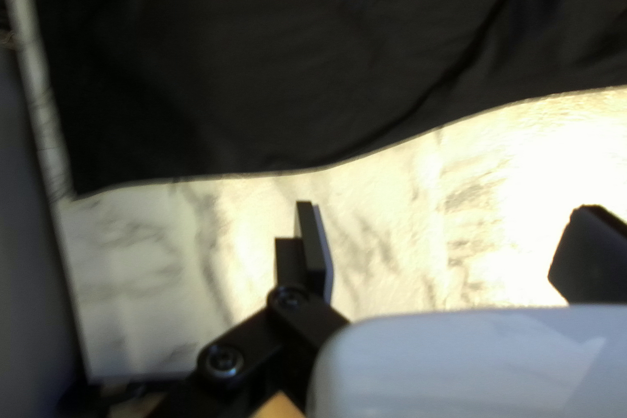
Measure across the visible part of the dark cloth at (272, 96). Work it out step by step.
True size ~ 52.4 cm
Endpoints: (55, 96), (537, 96)
Apparent size = 537 - 55 = 482 px
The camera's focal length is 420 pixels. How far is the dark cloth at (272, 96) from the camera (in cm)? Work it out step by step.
Depth = focal length * true size / apparent size = 420 * 52.4 / 482 = 45.7 cm
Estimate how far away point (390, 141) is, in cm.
45.0
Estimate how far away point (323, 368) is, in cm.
7.3
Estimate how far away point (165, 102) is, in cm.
48.4
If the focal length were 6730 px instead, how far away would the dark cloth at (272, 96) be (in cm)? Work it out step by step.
Depth = focal length * true size / apparent size = 6730 * 52.4 / 482 = 731.6 cm
